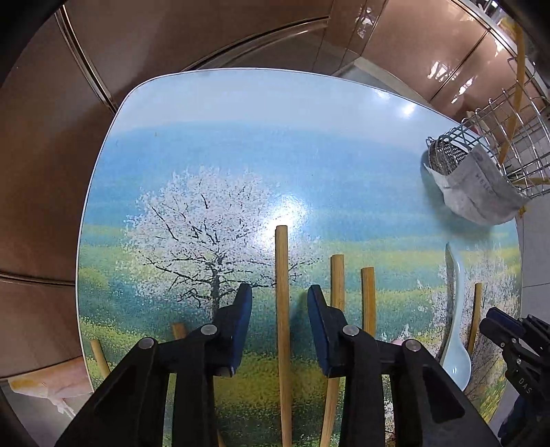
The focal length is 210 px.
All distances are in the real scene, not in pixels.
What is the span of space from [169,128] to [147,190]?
59 mm

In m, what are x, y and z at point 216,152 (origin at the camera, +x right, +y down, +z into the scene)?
(-0.047, -0.061, 0.146)

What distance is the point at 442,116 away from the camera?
20.2cm

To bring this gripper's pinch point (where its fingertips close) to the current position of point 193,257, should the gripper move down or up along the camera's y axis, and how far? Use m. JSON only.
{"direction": "up", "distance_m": 0.020}

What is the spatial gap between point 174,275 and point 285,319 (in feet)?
0.251

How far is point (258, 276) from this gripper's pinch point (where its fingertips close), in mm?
15

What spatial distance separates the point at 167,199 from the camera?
13.4 cm

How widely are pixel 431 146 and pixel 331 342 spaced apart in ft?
0.653

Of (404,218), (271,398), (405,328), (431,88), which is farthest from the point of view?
(431,88)

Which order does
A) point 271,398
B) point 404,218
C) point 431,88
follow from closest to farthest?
point 271,398, point 404,218, point 431,88

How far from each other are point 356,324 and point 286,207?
95mm

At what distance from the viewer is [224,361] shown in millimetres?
65

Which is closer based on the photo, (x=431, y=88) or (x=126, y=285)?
(x=126, y=285)

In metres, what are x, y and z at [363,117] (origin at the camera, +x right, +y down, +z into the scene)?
(0.083, -0.114, 0.172)

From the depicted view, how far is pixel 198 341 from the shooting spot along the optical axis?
0.068m

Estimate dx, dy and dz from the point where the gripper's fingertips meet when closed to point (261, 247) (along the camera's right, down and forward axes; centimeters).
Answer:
(-1.1, -2.6, 0.5)

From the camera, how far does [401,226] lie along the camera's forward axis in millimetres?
152

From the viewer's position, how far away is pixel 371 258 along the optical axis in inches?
5.61

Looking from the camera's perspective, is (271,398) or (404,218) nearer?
(271,398)

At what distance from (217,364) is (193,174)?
0.409 ft

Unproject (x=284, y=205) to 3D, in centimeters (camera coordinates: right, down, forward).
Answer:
(0.4, -2.0, 14.3)

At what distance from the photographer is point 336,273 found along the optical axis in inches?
5.35

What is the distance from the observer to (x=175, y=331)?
11.3 cm

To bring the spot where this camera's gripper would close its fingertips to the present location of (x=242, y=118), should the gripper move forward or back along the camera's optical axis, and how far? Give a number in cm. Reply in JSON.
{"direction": "forward", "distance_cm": 2.5}

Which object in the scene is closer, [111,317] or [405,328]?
[111,317]

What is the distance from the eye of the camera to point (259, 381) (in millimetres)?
110

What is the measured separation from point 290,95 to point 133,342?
0.242 meters
